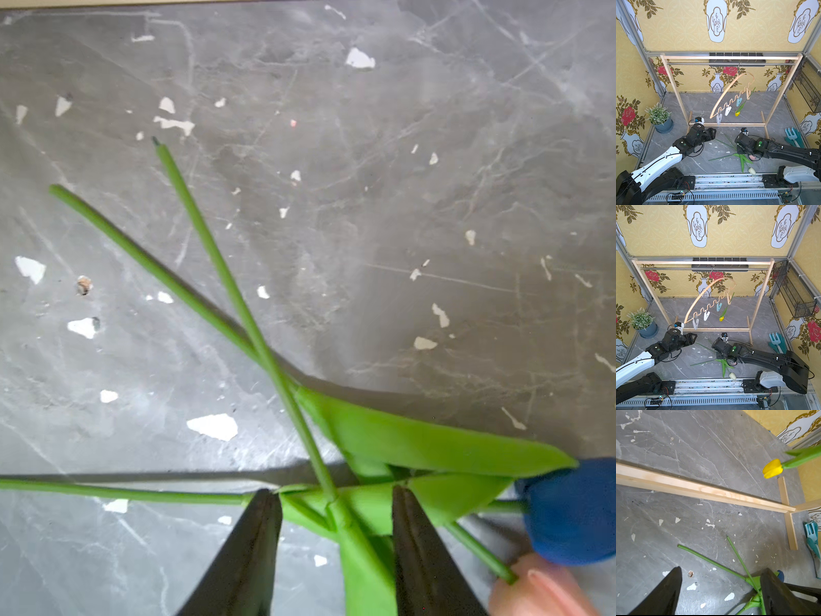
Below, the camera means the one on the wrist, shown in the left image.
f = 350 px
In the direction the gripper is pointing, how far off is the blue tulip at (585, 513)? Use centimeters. 1.6
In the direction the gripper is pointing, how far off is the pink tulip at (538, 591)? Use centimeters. 1.2
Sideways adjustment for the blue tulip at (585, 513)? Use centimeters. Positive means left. -8.8
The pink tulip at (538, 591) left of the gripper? No
